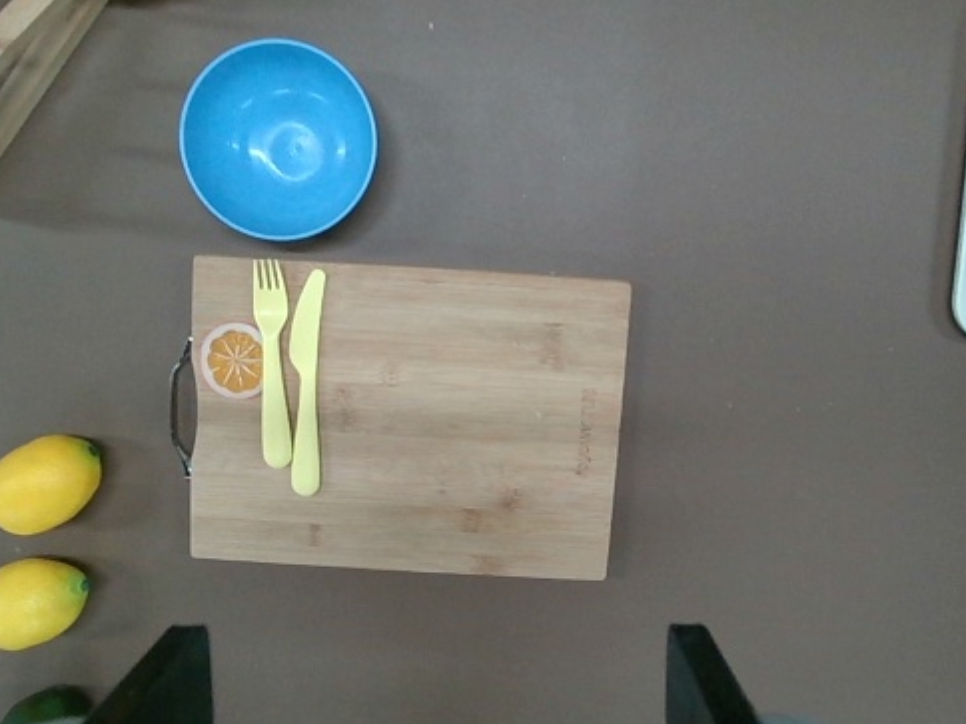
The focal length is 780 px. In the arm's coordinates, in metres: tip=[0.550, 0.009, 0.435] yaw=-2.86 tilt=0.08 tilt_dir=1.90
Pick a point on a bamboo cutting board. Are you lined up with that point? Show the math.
Bamboo cutting board: at (446, 441)
Spot straight below the gripper: (473, 338)
Offset right in the picture ~ -0.024 m
Offset up in the picture ~ -0.078 m
Picture right, in the arm's axes = (cos(yaw), sin(yaw)) = (cos(-2.86), sin(-2.86)) = (-0.961, -0.278)
Picture up, in the arm's axes = (-sin(yaw), cos(yaw)) = (0.278, -0.961)
Move = offset right * picture right + offset up * picture up = -0.024 * (-0.961, -0.278) + (-0.078) * (0.278, -0.961) = (0.001, 0.082) m
Target = tip + move = (0.550, 0.009) + (0.001, 0.082) = (0.551, 0.091) m
Distance to move = sqrt(0.001**2 + 0.082**2) = 0.082 m
Lined up (within 0.02 m)? 0.082 >= 0.02, so no
